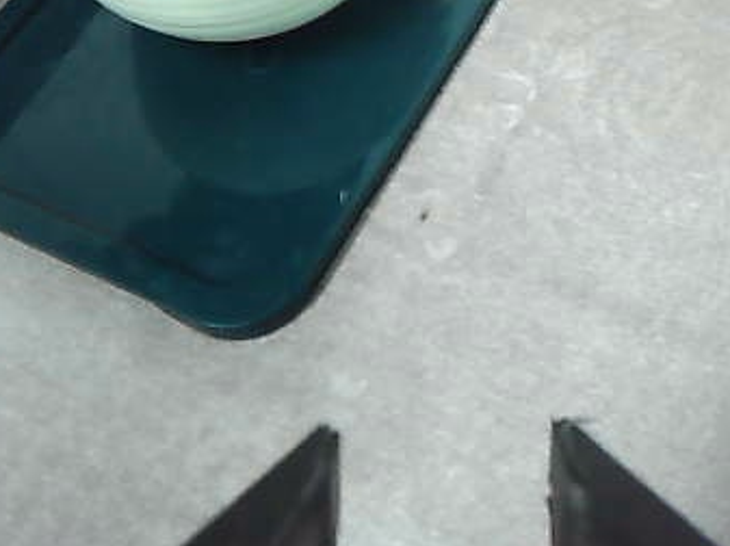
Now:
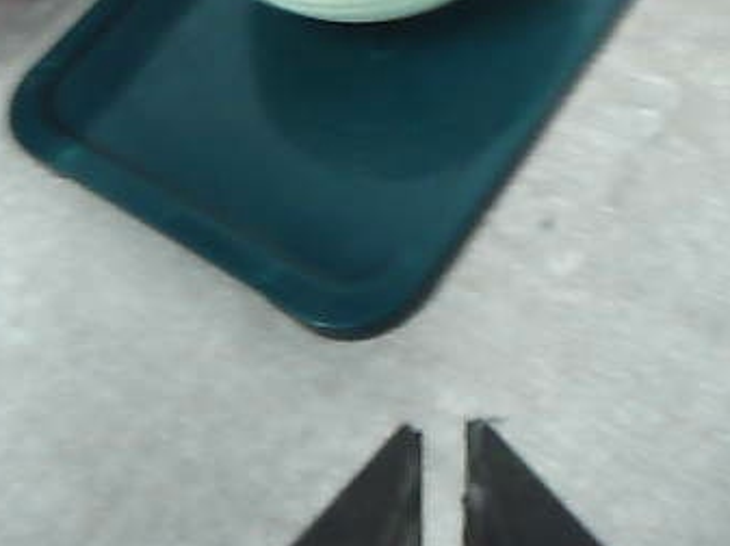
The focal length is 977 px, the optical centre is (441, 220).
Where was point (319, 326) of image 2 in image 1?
[214, 328]
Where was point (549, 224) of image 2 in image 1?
[425, 215]
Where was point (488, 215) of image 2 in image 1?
[369, 212]
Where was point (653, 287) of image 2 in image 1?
[523, 263]
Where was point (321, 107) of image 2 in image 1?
[203, 124]
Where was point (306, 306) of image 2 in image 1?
[199, 310]
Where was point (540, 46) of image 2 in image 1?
[406, 53]
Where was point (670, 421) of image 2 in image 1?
[545, 382]
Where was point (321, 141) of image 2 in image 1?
[205, 156]
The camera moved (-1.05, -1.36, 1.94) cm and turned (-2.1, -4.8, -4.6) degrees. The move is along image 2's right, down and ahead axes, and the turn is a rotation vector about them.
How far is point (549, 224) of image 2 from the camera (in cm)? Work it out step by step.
In image 1: (425, 215)
Lens distortion: small
With the camera's turn undone = (425, 215) rotated by (2.1, 4.8, 4.6) degrees = (509, 181)
Parallax in y = 181 - 224 = -43 px
Pixels from centre = 181 - 220 = -39 px
Depth = (focal length * move down - pixels from centre * move ahead) / parallax = (977 * (-1.36) - (-39) * 1.94) / (-43) = (-1328.72 - (-75.66)) / (-43) = -1253.06 / (-43) = 29.1 cm
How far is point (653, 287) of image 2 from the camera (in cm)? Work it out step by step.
In image 1: (523, 263)
Lens distortion: small
With the camera's turn undone = (523, 263) rotated by (2.1, 4.8, 4.6) degrees = (604, 237)
Parallax in y = 237 - 287 = -50 px
Pixels from centre = 237 - 220 = 17 px
Depth = (focal length * move down - pixels from centre * move ahead) / parallax = (977 * (-1.36) - 17 * 1.94) / (-50) = (-1328.72 - 32.98) / (-50) = -1361.7 / (-50) = 27.2 cm
